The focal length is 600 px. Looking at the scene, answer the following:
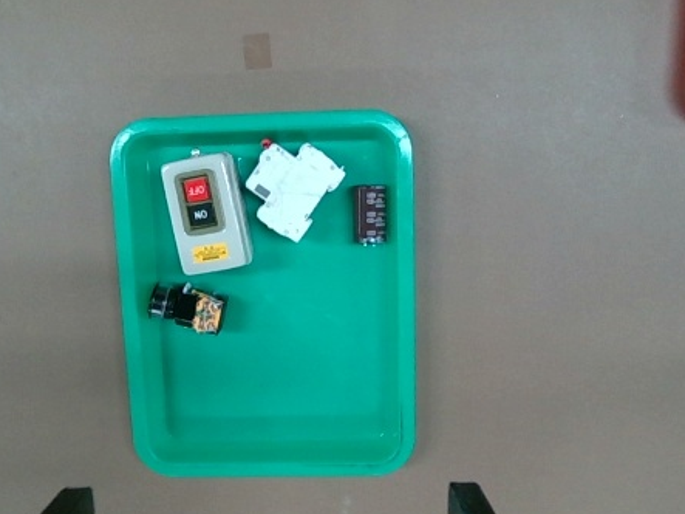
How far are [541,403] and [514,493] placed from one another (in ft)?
0.312

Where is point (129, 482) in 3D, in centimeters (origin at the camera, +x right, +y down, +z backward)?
(-21.4, 22.6, -58.5)

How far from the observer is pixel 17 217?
0.546 metres

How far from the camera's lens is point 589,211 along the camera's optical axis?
54.7 cm

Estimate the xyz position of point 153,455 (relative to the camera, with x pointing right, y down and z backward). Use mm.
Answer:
(-177, 187, -549)

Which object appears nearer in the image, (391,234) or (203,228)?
(203,228)

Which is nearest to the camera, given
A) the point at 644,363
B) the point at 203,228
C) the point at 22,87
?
the point at 203,228

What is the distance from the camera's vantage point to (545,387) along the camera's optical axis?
57.0 cm

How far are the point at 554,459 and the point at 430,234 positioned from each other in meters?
0.250

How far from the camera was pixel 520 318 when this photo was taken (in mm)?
561

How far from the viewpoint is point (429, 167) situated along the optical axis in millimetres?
541

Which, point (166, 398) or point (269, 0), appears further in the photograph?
point (166, 398)

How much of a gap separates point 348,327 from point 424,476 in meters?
0.167

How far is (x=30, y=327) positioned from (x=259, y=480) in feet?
0.881

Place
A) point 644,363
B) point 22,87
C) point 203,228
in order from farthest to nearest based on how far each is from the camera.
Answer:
point 644,363
point 22,87
point 203,228

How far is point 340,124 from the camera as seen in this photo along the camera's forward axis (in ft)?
1.681

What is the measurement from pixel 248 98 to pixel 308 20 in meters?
0.084

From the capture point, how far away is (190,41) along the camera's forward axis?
0.525m

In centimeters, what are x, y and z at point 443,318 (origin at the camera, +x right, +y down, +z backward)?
(9.2, 5.7, -56.0)

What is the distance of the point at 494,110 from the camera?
0.534 meters

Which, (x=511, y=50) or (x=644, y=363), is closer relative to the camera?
(x=511, y=50)

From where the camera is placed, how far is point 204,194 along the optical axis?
0.494 m

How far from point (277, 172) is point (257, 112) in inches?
2.65
